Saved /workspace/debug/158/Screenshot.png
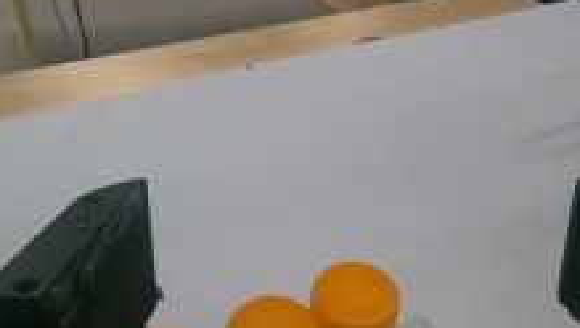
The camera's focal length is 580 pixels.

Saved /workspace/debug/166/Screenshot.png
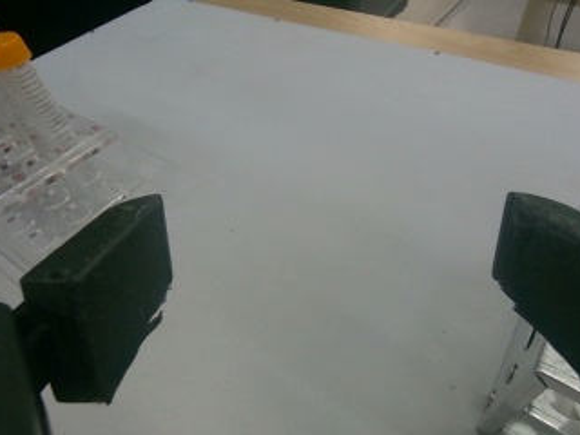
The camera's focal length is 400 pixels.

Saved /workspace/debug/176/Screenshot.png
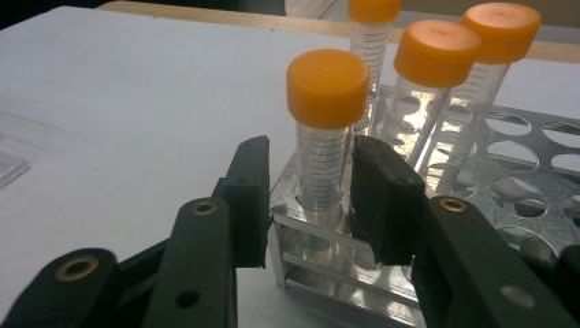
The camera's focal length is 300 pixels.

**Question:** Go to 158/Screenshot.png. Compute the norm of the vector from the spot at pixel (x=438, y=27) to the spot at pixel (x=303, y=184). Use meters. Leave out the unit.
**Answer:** 0.325

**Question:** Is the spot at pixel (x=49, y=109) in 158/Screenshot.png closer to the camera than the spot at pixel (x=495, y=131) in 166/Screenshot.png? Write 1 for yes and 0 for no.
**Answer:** 0

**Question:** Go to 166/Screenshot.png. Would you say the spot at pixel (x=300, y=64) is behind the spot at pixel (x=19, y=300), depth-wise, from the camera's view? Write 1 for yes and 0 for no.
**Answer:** 1

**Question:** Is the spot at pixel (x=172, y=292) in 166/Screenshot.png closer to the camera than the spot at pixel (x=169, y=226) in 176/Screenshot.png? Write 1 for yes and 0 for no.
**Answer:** 0

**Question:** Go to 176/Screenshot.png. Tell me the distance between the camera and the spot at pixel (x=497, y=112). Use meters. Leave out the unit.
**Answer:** 0.144

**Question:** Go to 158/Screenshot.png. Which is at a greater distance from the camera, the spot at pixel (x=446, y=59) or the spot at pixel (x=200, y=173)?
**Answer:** spot at pixel (x=446, y=59)

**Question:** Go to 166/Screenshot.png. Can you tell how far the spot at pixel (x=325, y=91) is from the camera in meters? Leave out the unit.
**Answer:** 0.363

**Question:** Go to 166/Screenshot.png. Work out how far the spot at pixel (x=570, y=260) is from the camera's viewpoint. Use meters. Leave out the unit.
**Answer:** 0.074

